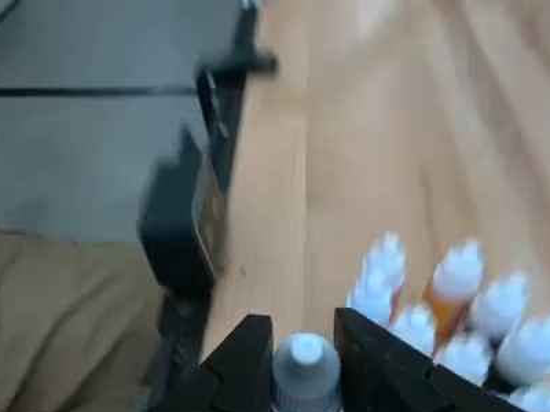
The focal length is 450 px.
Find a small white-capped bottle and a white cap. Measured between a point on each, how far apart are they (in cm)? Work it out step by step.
Small white-capped bottle: pixel (466, 355), depth ~ 15.0 cm
White cap: pixel (530, 355), depth ~ 15.3 cm
Gap across the image ~ 2.3 cm
Depth gap = 15.3 - 15.0 = 0.3 cm
Straight-line distance = sqrt(gap across the image**2 + depth gap**2) = sqrt(2.3**2 + 0.3**2) = 2.3 cm
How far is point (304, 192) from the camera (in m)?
0.263
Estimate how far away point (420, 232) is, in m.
0.239
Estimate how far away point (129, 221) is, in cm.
134.4
